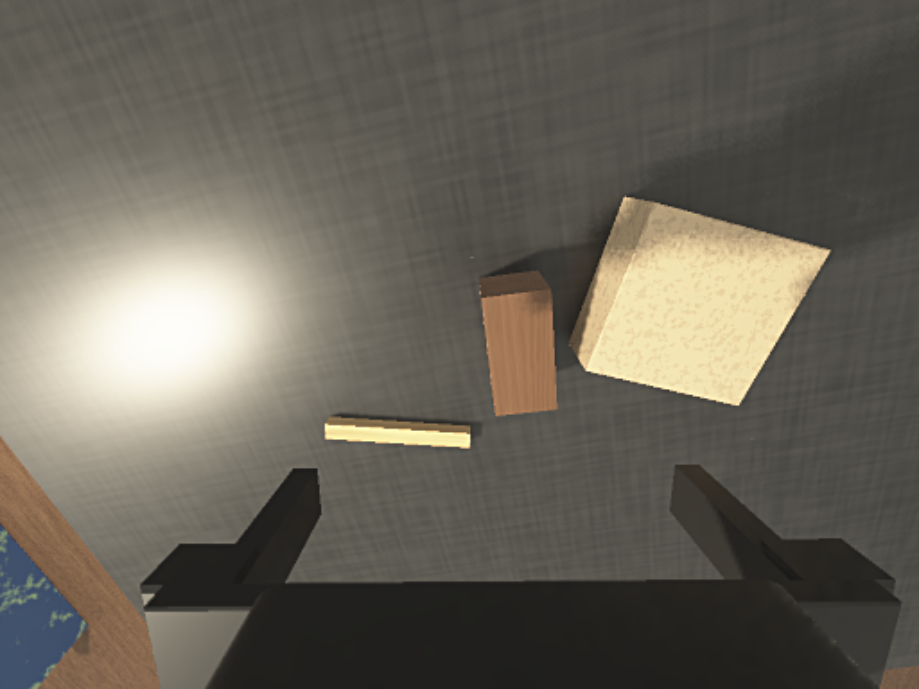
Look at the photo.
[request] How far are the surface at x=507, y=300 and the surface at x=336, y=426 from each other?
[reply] roughly 13.6 centimeters
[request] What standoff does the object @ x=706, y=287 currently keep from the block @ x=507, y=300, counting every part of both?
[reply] roughly 1.5 centimeters
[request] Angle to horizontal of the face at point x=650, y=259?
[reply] roughly 0°
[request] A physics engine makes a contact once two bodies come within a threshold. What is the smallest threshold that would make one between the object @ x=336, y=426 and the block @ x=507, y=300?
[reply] roughly 3.4 centimeters
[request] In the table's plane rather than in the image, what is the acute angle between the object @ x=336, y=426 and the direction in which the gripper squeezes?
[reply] roughly 5°
